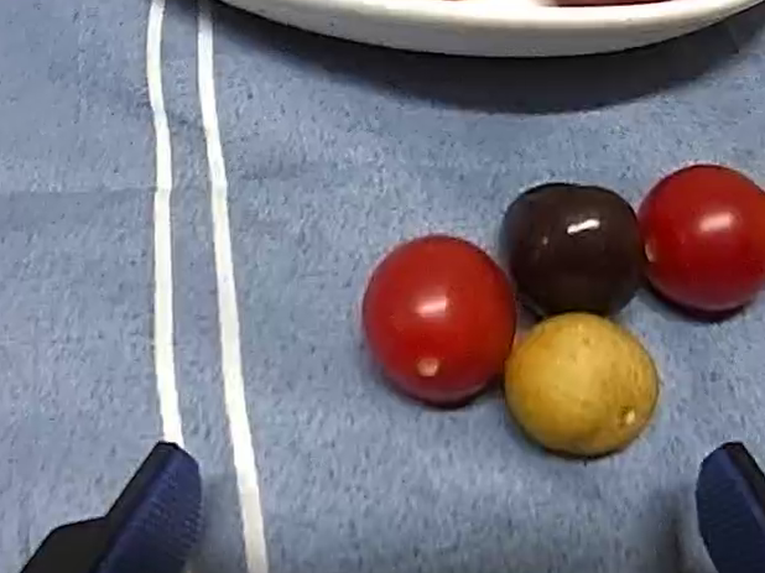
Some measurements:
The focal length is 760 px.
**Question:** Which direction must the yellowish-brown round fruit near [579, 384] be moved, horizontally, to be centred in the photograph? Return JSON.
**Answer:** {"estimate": "left"}

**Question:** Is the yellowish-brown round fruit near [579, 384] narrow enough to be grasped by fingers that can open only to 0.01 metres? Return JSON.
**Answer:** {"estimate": false}

